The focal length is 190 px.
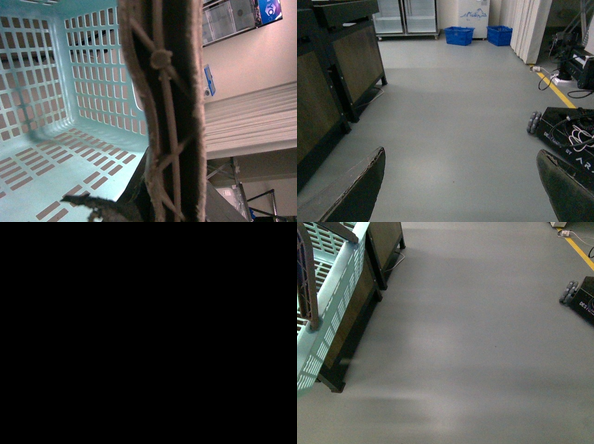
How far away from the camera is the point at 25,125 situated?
0.305 metres

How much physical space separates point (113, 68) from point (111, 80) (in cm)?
2.1

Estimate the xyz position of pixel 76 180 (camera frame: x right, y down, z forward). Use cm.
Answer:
(-9.7, 9.1, 24.8)

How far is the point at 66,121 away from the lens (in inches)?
14.28

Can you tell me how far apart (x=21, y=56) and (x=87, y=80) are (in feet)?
0.339

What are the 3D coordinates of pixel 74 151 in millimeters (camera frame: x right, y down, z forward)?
(-122, 62, 301)

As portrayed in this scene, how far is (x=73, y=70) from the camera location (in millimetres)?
377

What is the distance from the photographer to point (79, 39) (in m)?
0.310

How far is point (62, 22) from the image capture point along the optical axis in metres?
0.308

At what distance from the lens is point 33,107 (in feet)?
1.008

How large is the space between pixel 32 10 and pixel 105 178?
0.894ft

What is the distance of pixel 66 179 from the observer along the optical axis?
9.77 inches

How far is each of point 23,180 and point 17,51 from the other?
18.7 centimetres

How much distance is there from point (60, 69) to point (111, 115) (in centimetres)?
12.6

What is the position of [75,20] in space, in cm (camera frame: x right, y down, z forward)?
(-12.1, -15.5, 30.5)

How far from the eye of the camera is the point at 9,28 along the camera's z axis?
264 mm

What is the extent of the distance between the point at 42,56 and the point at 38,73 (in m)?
0.030

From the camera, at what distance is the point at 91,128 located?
0.356 m
